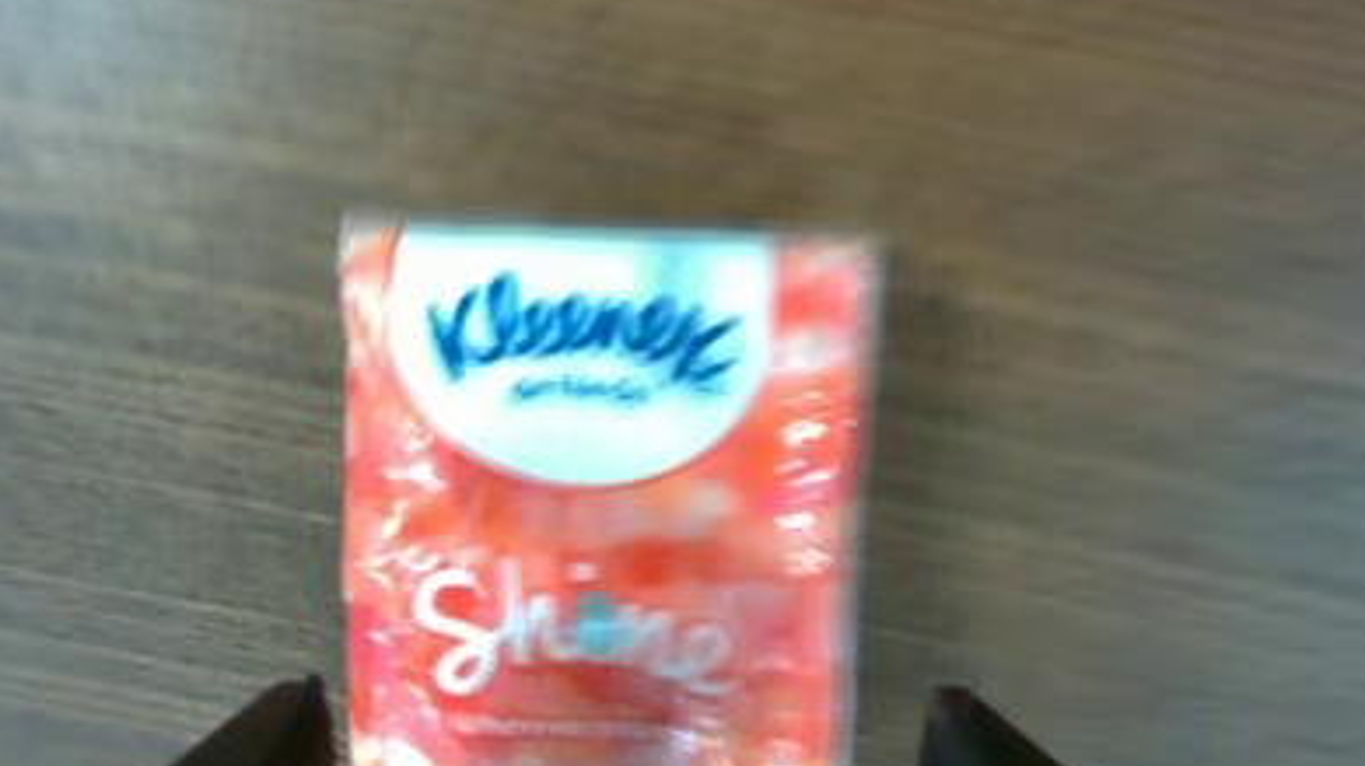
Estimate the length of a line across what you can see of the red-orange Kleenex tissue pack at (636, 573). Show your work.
Real size ~ 5.0 cm
Opposite edges: (346, 562), (856, 582)
Size in pixels = sqrt((856 - 346)**2 + (582 - 562)**2) = 510 px
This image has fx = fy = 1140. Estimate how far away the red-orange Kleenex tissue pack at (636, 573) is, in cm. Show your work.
Depth = focal length * real size / size in pixels = 1140 * 5.0 / 510 = 11.2 cm
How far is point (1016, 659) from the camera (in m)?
0.14
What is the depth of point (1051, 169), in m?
0.13
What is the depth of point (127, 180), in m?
0.14
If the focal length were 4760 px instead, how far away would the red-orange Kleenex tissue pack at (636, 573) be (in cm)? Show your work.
Depth = focal length * real size / size in pixels = 4760 * 5.0 / 510 = 46.7 cm
